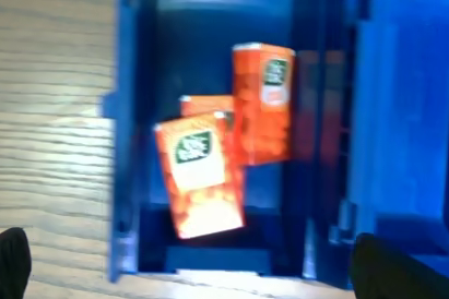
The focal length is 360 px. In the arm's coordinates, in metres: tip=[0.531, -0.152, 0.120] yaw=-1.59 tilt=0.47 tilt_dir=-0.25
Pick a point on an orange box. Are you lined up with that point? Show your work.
Orange box: pixel (198, 165)
Spot straight below the gripper: (174, 191)
Gap right in the image: about 0.012 m
Gap up in the image: about 0.014 m
Image right, in the arm's axes = (cos(yaw), sin(yaw)) = (cos(-1.59), sin(-1.59)) = (-0.019, -1.000)
Image up, in the arm's axes = (-sin(yaw), cos(yaw)) = (1.000, -0.019)
Move = gap right * image right + gap up * image up = 0.012 * (-0.019, -1.000) + 0.014 * (1.000, -0.019) = (0.014, -0.012) m
New position = tip + move = (0.531, -0.152) + (0.014, -0.012) = (0.545, -0.164) m
Distance to move = sqrt(0.014^2 + (-0.012)^2) = 0.018 m
Lined up (within 0.02 m)? 0.018 < 0.02, so yes
